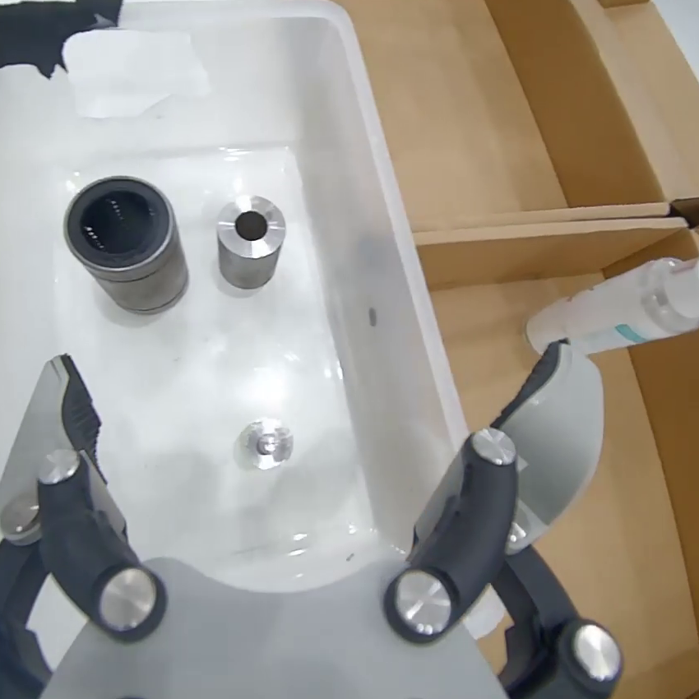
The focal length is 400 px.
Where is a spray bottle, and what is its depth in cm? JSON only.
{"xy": [652, 304], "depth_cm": 18.5}
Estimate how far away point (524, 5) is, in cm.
31.6
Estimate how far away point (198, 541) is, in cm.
22.4
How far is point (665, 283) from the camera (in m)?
0.180
